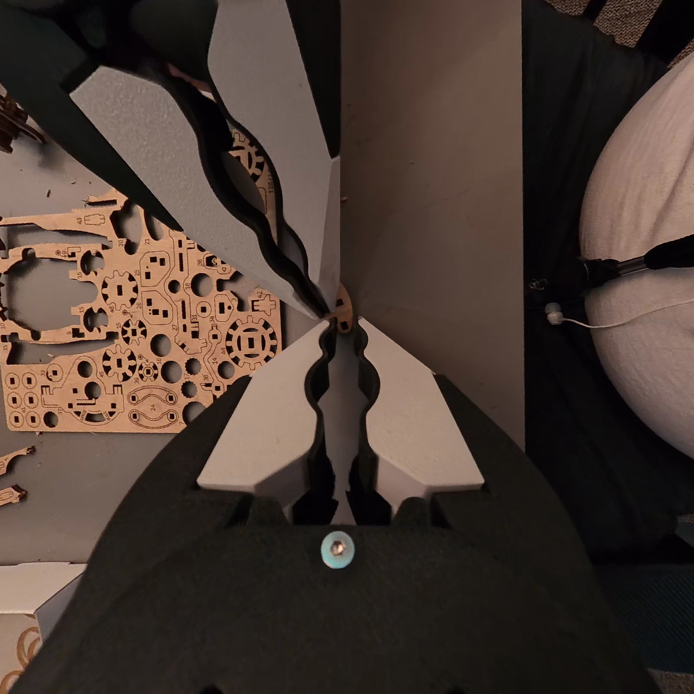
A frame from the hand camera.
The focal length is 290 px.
* **farther of point x=120, y=141 and point x=110, y=188:** point x=110, y=188
* **foreground pick, point x=107, y=264 vs point x=283, y=36:** point x=283, y=36
* **camera range to point x=381, y=436:** 3 inches
* **sensor-to-point x=112, y=31 distance:** 3 inches
